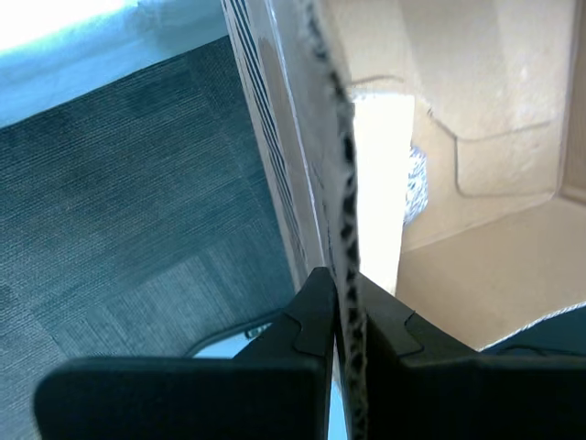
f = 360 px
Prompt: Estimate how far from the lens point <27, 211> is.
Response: 745mm

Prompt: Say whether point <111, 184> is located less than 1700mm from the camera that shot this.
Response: Yes

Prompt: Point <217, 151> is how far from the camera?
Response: 840mm

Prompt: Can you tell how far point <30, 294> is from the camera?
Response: 792mm

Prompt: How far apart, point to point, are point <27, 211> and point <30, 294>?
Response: 192mm

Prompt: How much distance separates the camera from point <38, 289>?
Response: 791mm

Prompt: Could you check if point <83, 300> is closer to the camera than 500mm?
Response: No

